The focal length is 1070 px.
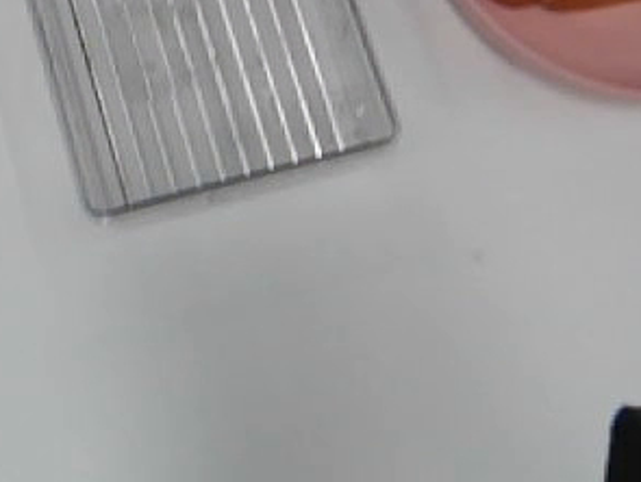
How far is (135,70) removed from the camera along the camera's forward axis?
479mm

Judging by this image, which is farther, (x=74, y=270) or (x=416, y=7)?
(x=416, y=7)

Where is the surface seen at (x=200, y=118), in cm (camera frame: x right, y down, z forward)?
(-5.4, -5.5, 47.7)

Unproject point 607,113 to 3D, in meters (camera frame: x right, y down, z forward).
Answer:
(0.131, -0.058, 0.496)

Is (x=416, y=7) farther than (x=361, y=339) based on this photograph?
Yes

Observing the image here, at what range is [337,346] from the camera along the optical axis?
0.46 meters

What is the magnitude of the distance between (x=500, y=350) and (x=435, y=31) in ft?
0.49

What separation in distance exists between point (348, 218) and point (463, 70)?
8.9 centimetres

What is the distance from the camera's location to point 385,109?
1.595 ft

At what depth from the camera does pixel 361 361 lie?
0.46 meters

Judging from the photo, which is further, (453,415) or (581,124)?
(581,124)

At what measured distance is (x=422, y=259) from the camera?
0.47 metres

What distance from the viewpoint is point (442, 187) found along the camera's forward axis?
1.576 feet

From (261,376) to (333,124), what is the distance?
0.386 ft

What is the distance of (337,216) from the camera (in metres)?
0.47

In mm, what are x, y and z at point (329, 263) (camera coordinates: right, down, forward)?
(4, 10, 467)

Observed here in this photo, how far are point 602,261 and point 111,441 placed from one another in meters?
0.23

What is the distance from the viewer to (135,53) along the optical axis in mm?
481

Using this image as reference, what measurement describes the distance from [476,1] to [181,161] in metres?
0.15

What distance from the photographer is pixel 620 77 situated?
0.49 m

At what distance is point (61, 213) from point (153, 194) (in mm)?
40
